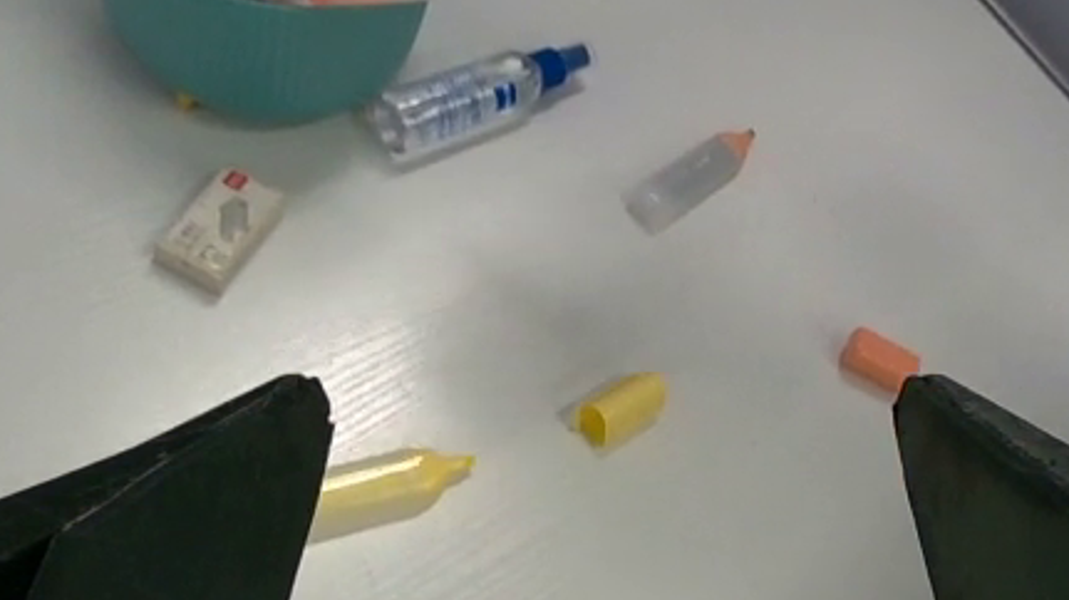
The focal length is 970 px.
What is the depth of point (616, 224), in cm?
51.5
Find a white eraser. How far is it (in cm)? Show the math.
Position in the image: (234, 211)
Endpoints: (184, 275), (257, 181)
Size in pixels = sqrt((257 - 184)^2 + (275 - 181)^2) = 119 px
True size ≈ 5.2 cm
Depth = focal length * true size / size in pixels = 970 * 5.2 / 119 = 42.4 cm
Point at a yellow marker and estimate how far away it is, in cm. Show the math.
Position in the image: (383, 489)
Endpoints: (380, 454), (397, 519)
Size in pixels = sqrt((397 - 380)^2 + (519 - 454)^2) = 67 px
True size ≈ 2.7 cm
Depth = focal length * true size / size in pixels = 970 * 2.7 / 67 = 39.1 cm
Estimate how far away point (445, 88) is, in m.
0.486
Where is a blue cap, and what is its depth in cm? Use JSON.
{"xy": [559, 63], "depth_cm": 52.7}
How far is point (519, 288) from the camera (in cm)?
47.3
